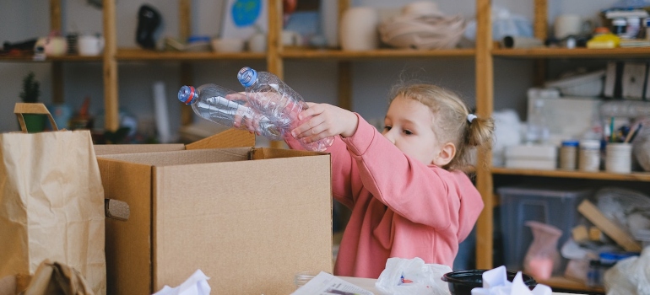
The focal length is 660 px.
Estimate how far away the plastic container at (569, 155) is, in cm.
256.2
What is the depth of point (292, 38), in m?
3.143
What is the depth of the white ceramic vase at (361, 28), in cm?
291.2
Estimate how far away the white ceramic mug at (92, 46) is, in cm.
352.0
